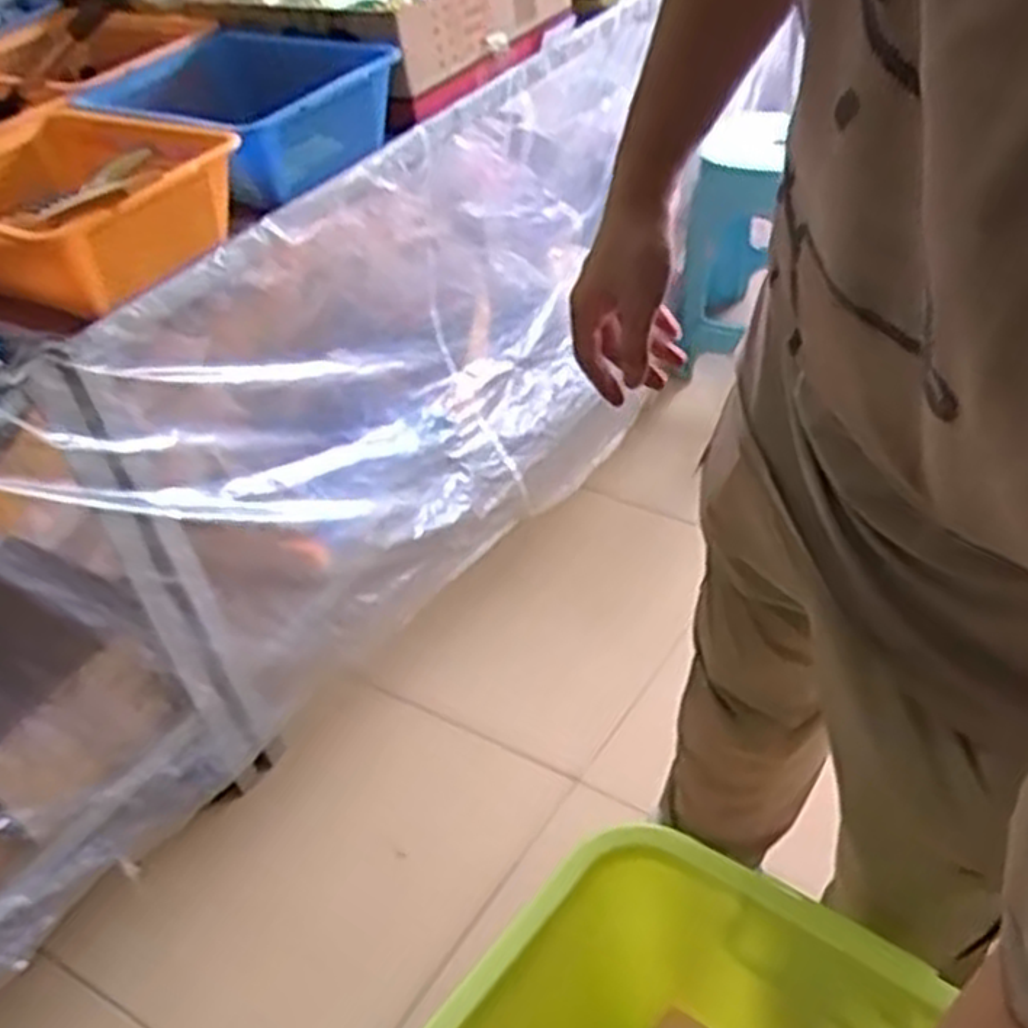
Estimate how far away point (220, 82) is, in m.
1.34
